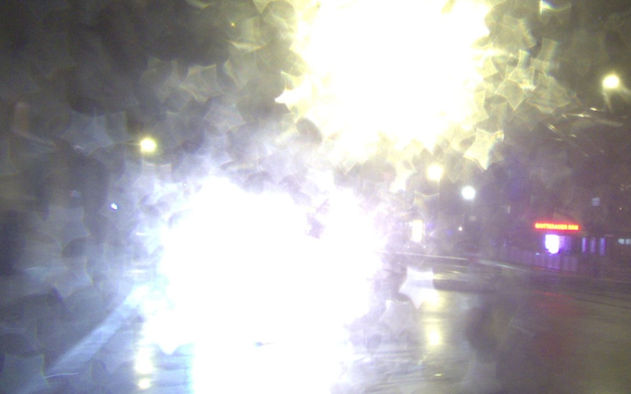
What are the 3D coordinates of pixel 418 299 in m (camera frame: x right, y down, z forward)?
(2.47, 2.37, 12.24)

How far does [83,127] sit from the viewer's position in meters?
16.4

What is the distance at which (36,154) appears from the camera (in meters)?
12.4

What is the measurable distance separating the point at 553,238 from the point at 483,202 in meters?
10.5

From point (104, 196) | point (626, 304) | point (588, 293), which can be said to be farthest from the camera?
point (104, 196)

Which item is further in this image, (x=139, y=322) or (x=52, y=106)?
(x=52, y=106)

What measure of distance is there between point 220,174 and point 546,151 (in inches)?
1501

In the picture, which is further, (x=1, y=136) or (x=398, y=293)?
(x=398, y=293)

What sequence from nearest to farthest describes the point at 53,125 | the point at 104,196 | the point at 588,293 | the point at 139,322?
1. the point at 139,322
2. the point at 53,125
3. the point at 588,293
4. the point at 104,196

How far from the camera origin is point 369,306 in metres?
11.1

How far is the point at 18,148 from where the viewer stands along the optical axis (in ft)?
34.4

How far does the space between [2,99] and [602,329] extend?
10982mm

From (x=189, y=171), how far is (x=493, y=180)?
42.9 meters

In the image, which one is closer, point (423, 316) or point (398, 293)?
point (423, 316)

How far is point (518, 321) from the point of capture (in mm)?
9181

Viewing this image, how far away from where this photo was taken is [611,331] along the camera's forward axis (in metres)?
8.20

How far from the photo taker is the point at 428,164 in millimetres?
60399

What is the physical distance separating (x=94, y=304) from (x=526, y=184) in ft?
187

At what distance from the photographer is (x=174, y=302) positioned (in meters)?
11.8

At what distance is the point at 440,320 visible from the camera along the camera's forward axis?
932 centimetres

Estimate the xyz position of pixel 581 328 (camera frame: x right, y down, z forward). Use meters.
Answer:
(4.54, 2.15, 8.53)

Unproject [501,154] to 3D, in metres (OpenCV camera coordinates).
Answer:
(23.57, -5.13, 65.10)

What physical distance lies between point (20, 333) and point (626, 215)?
64128 millimetres
